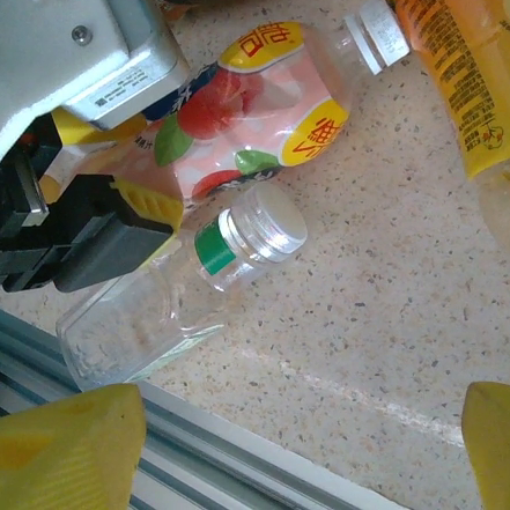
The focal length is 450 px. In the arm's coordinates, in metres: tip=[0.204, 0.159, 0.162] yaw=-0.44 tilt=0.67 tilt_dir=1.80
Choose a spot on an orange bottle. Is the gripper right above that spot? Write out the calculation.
Orange bottle: pixel (502, 58)
Where the gripper would land: (433, 316)
Gap right in the picture ~ 0.038 m
Gap up in the picture ~ 0.101 m
Picture right, in the arm's axes = (cos(yaw), sin(yaw)) = (cos(-0.44), sin(-0.44)) = (0.905, -0.426)
Picture up, in the arm's axes = (-sin(yaw), cos(yaw)) = (0.426, 0.905)
Move = gap right * picture right + gap up * picture up = 0.038 * (0.905, -0.426) + 0.101 * (0.426, 0.905) = (0.077, 0.075) m
New position = tip + move = (0.204, 0.159) + (0.077, 0.075) = (0.281, 0.234) m
Distance to move = sqrt(0.077**2 + 0.075**2) = 0.107 m
Lined up (within 0.02 m)? 0.107 >= 0.02, so no
